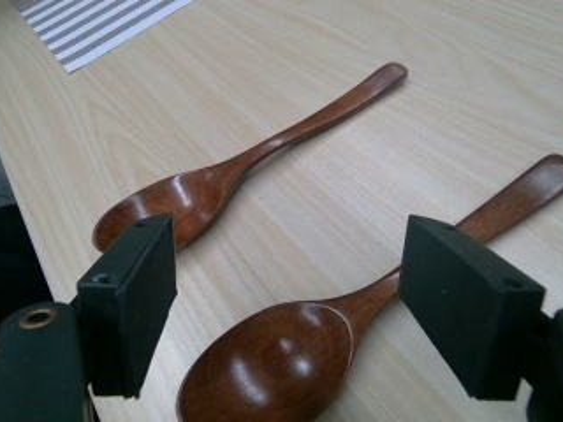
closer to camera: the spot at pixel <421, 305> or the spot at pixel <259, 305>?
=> The spot at pixel <421, 305>
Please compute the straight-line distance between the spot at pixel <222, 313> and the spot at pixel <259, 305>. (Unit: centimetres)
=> 1.6 cm
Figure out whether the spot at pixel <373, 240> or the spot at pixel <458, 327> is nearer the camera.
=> The spot at pixel <458, 327>
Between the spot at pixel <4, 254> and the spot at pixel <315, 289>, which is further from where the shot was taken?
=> The spot at pixel <4, 254>
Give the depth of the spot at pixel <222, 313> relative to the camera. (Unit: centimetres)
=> 16.0 cm
